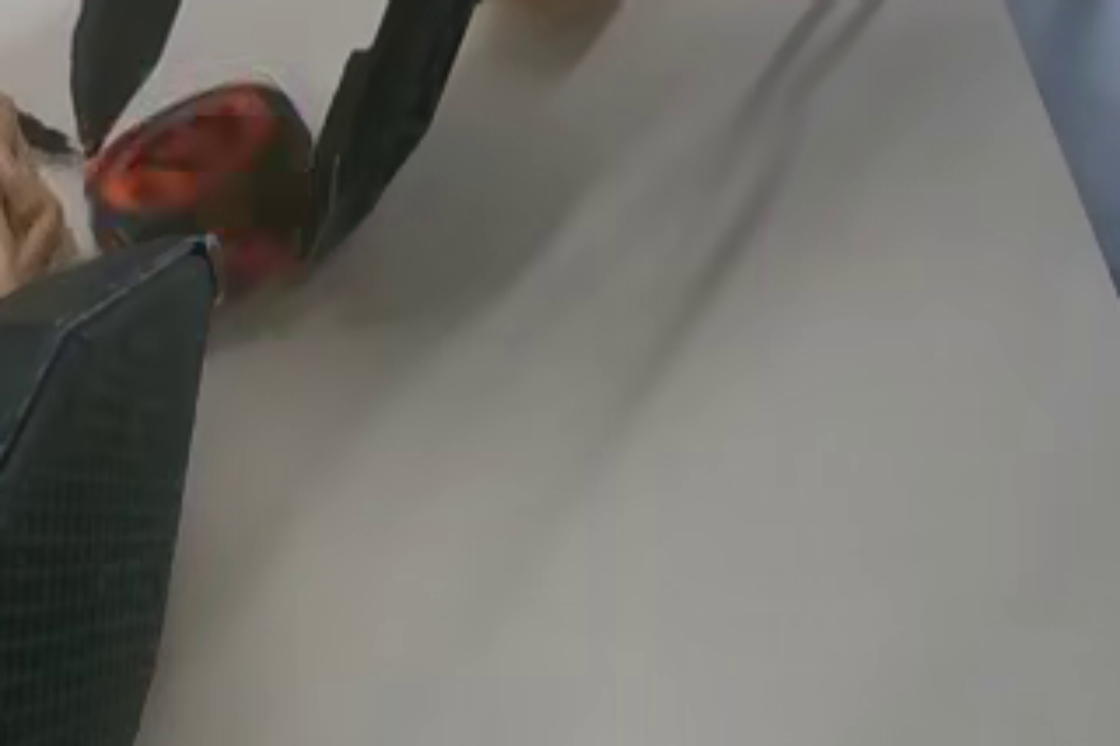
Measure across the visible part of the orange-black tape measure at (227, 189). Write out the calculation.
Actual size ≈ 5.2 cm
Opposite edges: (85, 189), (309, 189)
Apparent size = 309 - 85 = 224 px
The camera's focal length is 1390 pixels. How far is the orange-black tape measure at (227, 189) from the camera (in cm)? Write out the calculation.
Distance = focal length × actual size / apparent size = 1390 × 5.2 / 224 = 32.3 cm
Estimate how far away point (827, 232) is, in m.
0.34
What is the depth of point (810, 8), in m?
0.39
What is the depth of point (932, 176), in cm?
34.6
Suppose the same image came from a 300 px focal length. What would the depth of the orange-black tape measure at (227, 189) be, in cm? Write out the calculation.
Distance = focal length × actual size / apparent size = 300 × 5.2 / 224 = 7.0 cm
